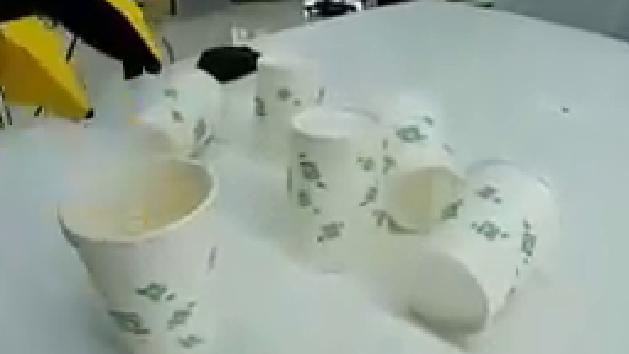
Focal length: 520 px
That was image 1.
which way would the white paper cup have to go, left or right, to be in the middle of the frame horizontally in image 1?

Right

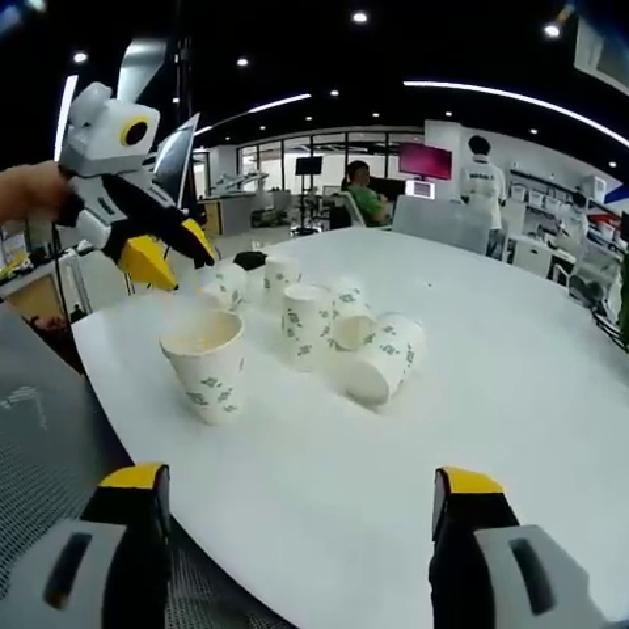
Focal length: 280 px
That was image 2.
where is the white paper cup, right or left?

Left

